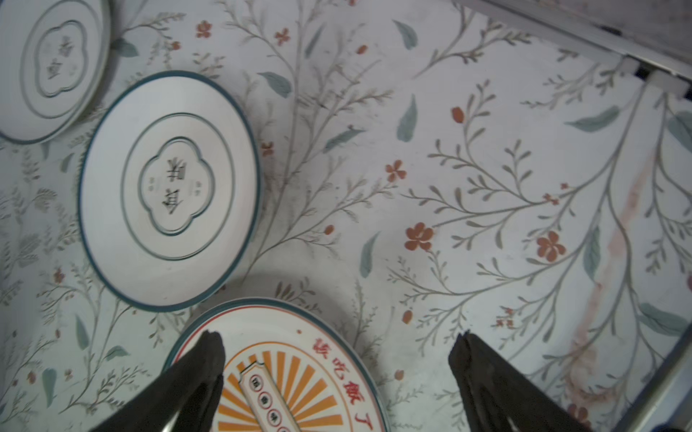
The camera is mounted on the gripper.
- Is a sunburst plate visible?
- Yep
